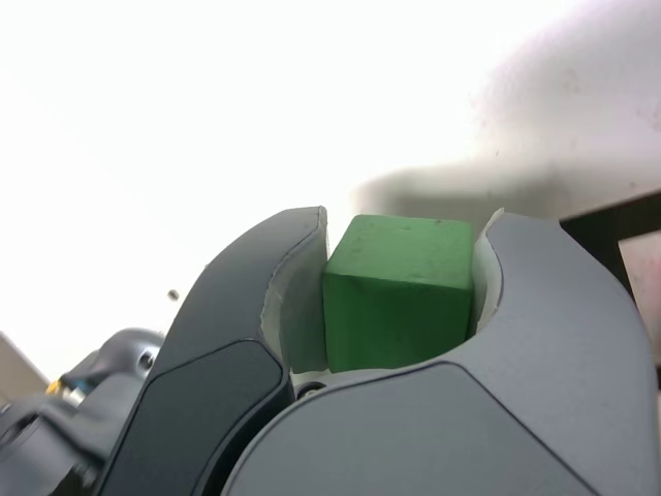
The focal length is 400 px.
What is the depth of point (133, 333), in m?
0.304
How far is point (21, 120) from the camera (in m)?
0.242
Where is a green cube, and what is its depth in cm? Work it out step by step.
Location: (401, 290)
Edge pixels: (323, 293), (472, 293)
Span in the image = 472 - 323 = 149 px
Actual span ≈ 3.9 cm
Distance from the camera = focal length * actual span / span in the image = 400 * 3.9 / 149 = 10.5 cm
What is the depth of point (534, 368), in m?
0.060
